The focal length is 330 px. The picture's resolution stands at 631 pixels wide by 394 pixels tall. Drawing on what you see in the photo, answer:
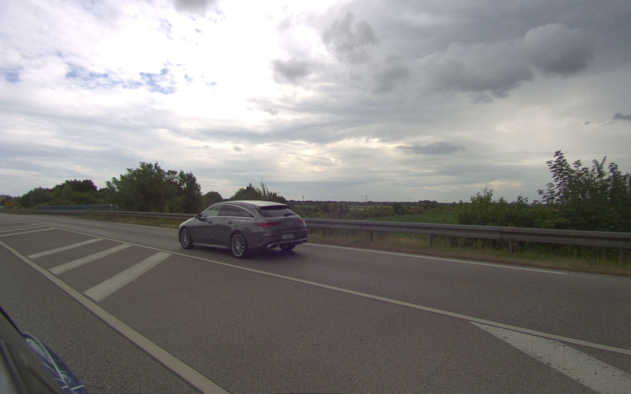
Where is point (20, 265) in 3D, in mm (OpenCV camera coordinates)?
(-6958, 1616, 7861)

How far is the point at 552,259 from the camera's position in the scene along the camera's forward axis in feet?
23.3

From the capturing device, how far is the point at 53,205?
179 ft

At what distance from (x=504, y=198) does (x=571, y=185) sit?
5.27 ft

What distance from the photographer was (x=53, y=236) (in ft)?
48.5

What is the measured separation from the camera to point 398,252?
28.8 ft

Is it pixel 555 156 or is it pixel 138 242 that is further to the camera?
pixel 138 242

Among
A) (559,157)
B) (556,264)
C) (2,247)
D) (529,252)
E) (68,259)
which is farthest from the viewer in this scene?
(2,247)

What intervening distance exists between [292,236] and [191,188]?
1096 inches

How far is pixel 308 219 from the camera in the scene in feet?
22.4

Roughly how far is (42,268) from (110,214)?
2229cm

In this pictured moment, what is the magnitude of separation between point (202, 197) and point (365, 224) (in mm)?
26165

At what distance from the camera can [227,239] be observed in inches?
334

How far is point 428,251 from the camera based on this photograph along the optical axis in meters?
8.45

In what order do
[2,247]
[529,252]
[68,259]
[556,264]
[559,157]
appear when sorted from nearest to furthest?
[556,264], [529,252], [68,259], [559,157], [2,247]

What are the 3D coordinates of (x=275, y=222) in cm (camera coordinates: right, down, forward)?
(-78, 59, 740)

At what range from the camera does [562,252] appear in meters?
8.57

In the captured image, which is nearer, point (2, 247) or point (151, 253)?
point (151, 253)

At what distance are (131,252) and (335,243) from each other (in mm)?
6397

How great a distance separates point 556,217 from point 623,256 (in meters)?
1.84

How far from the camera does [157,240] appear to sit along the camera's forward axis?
1242cm

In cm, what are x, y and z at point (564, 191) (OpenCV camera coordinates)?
(816, -14, 1052)

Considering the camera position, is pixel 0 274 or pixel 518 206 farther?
pixel 518 206
